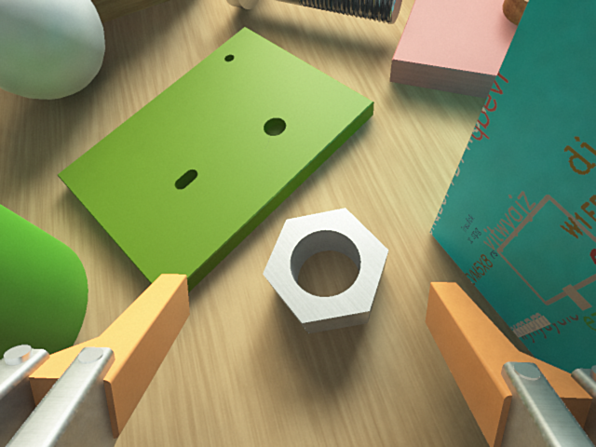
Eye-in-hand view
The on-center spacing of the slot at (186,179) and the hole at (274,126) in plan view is 4.7 centimeters.
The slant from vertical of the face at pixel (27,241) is 2°.
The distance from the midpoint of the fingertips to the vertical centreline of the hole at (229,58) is 14.1 centimeters.
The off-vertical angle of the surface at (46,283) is 2°.
